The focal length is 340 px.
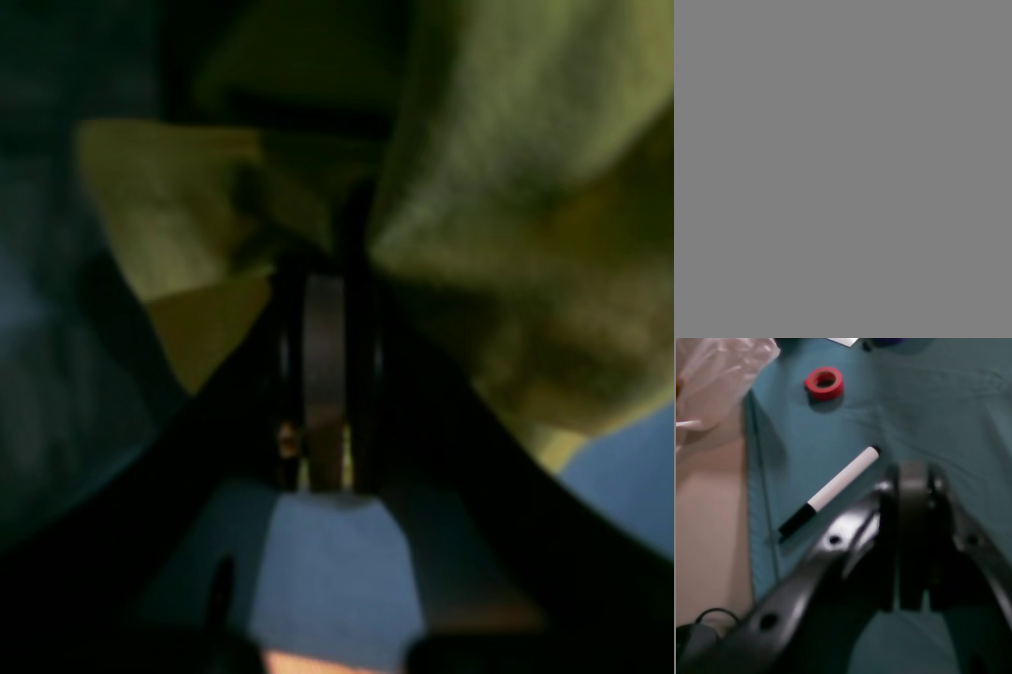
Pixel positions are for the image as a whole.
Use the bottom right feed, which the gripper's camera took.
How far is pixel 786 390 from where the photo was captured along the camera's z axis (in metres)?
0.487

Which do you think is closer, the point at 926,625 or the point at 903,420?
the point at 926,625

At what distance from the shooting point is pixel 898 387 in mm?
459

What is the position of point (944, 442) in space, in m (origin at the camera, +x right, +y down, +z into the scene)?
(0.120, -0.077, 0.399)

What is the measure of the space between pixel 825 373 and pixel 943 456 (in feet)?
0.661

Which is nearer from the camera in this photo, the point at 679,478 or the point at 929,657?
the point at 929,657

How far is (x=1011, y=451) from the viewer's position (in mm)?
375

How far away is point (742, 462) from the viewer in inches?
17.11

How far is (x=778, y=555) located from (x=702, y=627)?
88mm

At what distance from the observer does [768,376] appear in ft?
1.666

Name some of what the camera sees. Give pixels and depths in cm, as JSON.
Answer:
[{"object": "red tape roll", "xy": [824, 382], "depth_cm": 48.0}, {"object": "black-and-white marker", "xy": [829, 490], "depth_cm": 38.0}]

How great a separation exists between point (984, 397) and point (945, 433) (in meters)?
0.082

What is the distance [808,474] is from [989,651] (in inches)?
14.02

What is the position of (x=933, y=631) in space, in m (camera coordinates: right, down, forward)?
(0.079, 0.112, 0.295)

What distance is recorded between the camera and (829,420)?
1.466ft

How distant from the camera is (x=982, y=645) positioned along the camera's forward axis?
0.069 metres

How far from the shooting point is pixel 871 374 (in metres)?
0.480

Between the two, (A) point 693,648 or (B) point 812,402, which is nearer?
(A) point 693,648
